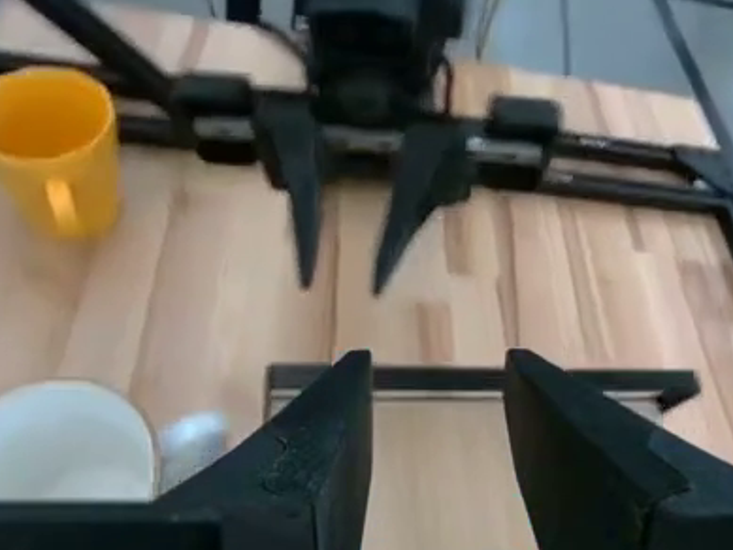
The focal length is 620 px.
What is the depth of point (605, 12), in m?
2.491
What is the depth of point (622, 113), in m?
0.681
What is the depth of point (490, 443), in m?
0.283
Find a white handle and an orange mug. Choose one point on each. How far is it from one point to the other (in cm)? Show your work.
White handle: pixel (193, 436), depth ≈ 30.4 cm
Orange mug: pixel (42, 110), depth ≈ 42.1 cm
Difference across the image ≈ 23.9 cm
Depth difference = 42.1 - 30.4 = 11.7 cm
Distance = √(difference across the image² + depth difference²) = √(23.9² + 11.7²) = 26.6 cm
